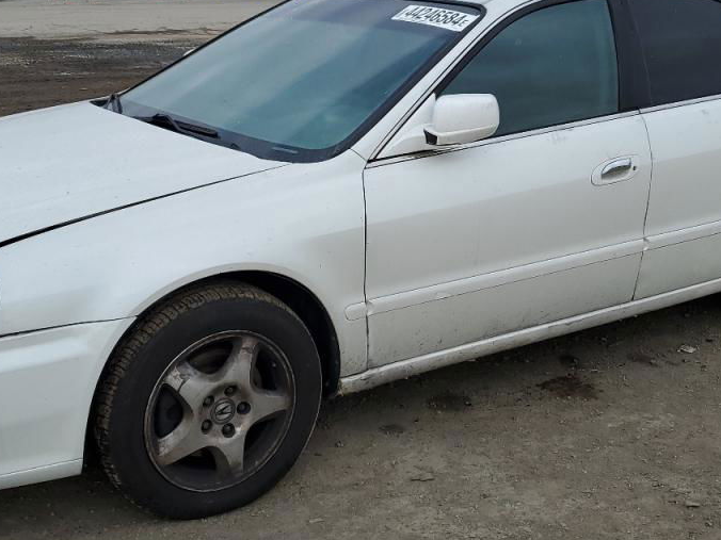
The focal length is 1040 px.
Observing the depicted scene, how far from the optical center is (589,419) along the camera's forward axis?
3.94 metres

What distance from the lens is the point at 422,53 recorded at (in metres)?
3.61

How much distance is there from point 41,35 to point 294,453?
16808 millimetres

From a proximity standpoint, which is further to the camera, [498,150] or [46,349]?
[498,150]

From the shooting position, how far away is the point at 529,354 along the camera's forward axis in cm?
455

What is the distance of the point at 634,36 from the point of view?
4.07 m

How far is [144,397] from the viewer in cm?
295

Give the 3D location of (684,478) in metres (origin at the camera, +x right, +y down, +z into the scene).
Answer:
(1.08, 0.69, 3.51)

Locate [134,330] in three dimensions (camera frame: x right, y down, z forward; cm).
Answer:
(-64, 17, 295)

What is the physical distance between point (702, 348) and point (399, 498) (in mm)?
1892

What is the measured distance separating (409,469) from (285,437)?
1.63 ft

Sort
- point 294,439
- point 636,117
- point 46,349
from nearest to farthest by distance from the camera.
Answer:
point 46,349 → point 294,439 → point 636,117

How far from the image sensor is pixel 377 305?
340 centimetres

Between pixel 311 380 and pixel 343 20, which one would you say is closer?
pixel 311 380

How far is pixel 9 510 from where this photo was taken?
325 centimetres

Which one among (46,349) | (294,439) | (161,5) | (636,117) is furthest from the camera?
(161,5)

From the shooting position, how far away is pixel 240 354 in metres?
3.13

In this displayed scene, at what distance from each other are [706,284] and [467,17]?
1.57 m

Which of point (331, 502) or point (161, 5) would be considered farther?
point (161, 5)

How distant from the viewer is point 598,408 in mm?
4029

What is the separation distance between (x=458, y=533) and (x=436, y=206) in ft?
3.41

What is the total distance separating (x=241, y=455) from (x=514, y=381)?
146 centimetres

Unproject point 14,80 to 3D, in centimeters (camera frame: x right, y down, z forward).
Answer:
(-415, -227, 1239)
